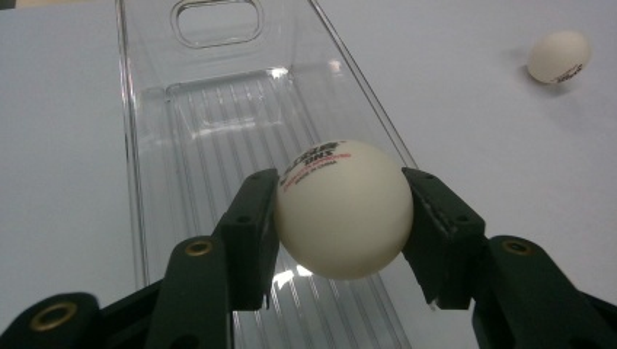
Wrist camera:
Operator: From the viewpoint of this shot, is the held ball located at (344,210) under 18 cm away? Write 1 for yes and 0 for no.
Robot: 1
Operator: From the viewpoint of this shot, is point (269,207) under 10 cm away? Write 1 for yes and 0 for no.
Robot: 1
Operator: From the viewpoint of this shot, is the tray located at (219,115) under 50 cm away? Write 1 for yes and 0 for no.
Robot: 1
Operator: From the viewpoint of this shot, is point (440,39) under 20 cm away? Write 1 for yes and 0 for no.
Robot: 0
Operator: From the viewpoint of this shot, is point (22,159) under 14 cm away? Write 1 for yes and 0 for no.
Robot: 0
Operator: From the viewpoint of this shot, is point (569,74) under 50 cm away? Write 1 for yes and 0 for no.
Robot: 1
